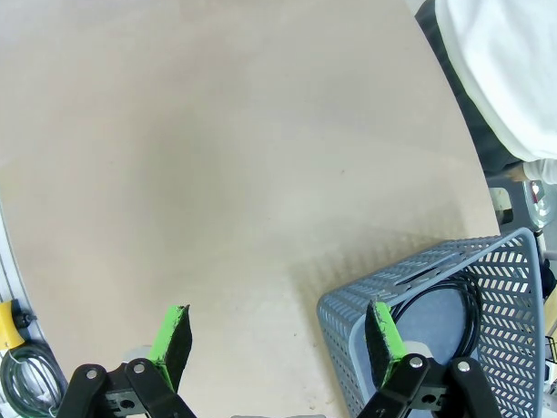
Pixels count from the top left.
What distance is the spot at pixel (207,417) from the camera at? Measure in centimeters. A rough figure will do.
Somewhere near 32 cm.
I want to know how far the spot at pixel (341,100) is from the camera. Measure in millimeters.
365 mm or so.
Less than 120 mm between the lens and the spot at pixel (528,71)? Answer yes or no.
no
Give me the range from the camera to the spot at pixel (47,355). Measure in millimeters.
Close to 393 mm.
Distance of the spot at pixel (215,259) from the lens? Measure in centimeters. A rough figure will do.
It's roughly 33 cm from the lens.
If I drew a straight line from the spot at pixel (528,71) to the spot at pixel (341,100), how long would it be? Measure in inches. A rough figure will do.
My estimate is 10 in.
